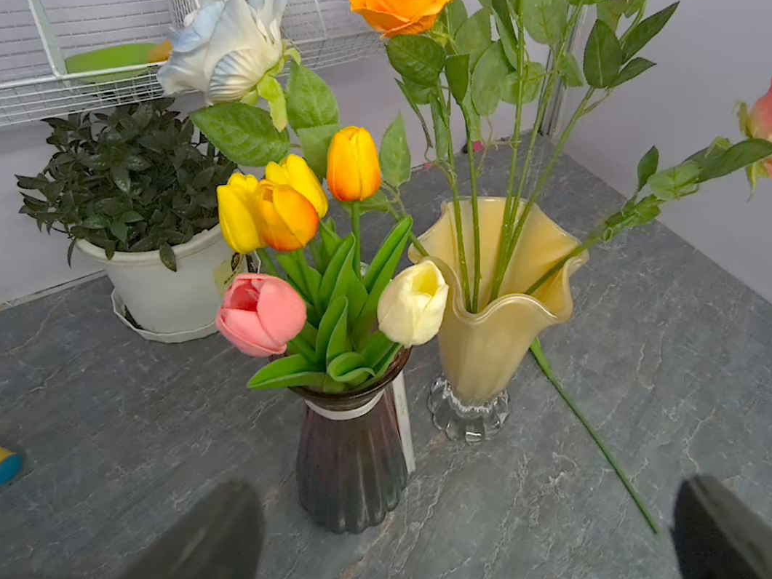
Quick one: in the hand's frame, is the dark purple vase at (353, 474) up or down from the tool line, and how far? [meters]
0.26 down
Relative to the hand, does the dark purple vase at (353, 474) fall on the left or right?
left
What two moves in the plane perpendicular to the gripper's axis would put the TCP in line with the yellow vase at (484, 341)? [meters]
0.02 to the right, then 0.18 down
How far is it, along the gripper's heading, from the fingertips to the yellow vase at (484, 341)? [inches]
10
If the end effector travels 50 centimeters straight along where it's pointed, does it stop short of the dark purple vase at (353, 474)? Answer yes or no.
no
